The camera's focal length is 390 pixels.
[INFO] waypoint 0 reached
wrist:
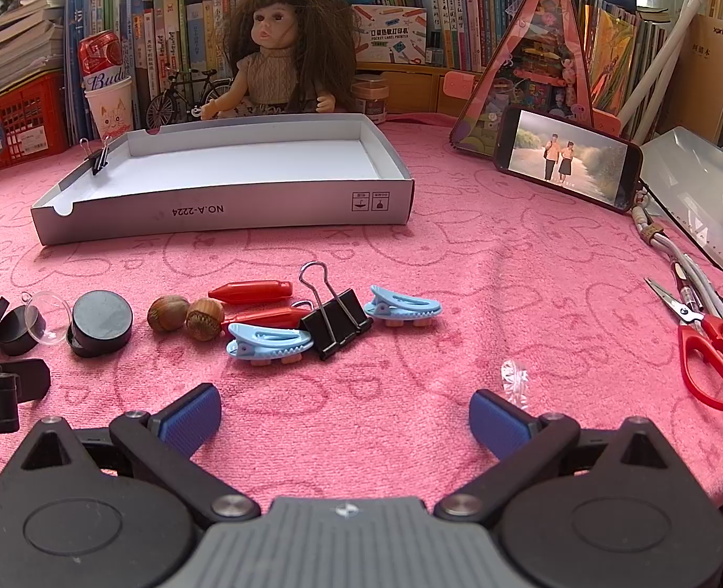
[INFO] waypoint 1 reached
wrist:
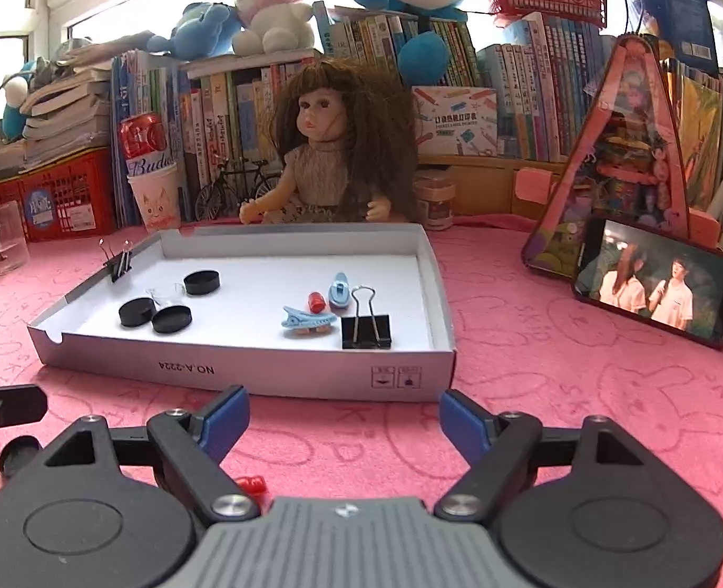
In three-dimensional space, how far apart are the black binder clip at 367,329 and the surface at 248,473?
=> 5.0 in.
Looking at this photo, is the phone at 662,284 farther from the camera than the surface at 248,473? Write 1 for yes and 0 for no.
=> 1
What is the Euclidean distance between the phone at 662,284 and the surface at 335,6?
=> 22.0 in.
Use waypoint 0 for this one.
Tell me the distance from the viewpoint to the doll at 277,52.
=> 17.3 in.
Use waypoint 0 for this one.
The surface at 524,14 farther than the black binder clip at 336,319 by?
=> 5.3 in.
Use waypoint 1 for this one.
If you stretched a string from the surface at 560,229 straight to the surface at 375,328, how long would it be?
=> 8.5 in.
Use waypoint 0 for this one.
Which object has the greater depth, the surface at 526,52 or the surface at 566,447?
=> The surface at 526,52.
